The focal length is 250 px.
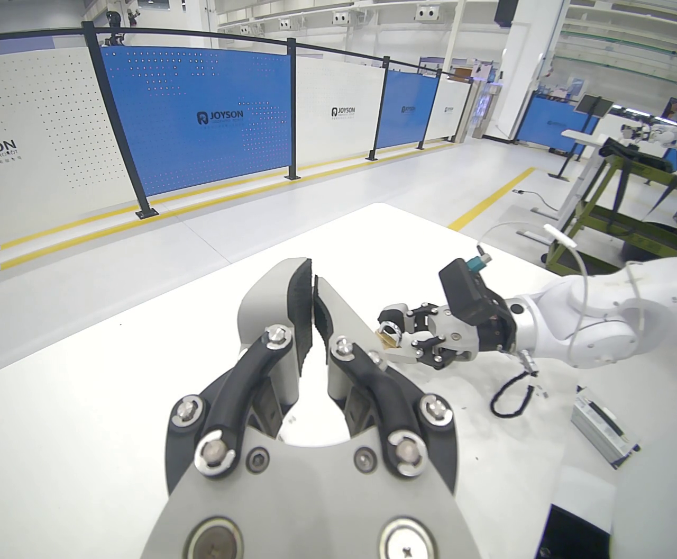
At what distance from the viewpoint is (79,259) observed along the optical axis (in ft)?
4.674

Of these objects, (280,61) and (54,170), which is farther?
(280,61)

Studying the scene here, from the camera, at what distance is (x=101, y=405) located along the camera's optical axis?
30.0 centimetres

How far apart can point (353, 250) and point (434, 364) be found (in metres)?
0.336

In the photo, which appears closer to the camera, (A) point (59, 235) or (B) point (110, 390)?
(B) point (110, 390)

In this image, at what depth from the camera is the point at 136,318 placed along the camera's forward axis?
404 mm

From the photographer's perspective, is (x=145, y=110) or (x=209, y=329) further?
(x=145, y=110)

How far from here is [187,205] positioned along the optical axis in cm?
197.9

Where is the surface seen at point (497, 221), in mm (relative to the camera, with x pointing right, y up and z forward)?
(1685, 576, 2333)

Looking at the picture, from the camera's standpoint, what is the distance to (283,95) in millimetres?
2189

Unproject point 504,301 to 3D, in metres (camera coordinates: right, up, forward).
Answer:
(0.223, -0.023, 0.297)

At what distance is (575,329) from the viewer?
25.0 cm

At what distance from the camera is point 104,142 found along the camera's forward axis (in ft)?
4.957

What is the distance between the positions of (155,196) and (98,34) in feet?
3.321

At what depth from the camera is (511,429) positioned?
31.1cm

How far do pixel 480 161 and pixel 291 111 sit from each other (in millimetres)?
3131

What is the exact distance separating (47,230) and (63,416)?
2.010m
